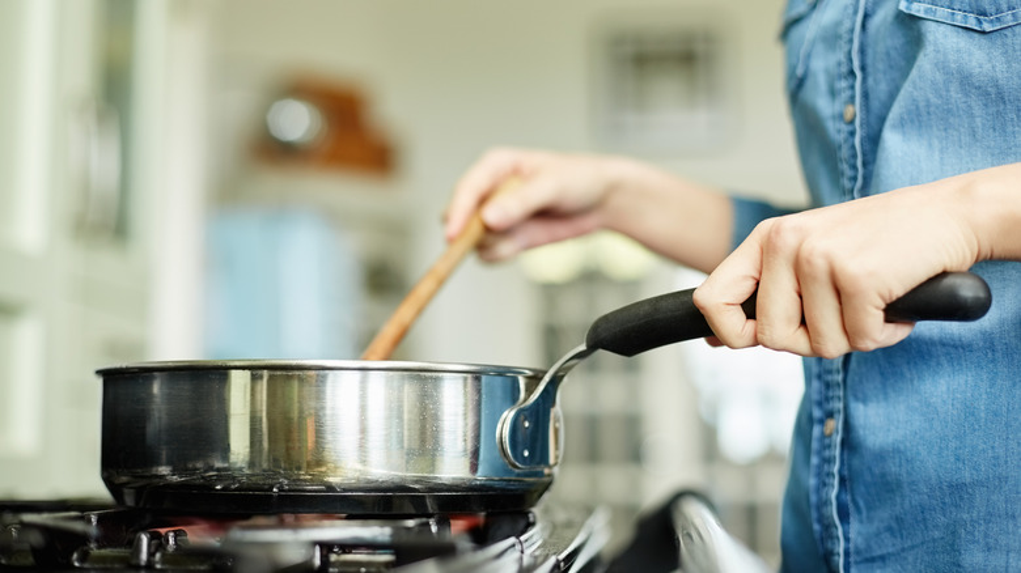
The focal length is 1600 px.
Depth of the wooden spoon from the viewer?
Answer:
roughly 98.7 centimeters
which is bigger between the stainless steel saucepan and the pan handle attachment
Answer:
the stainless steel saucepan
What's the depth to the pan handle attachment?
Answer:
roughly 74.1 centimeters
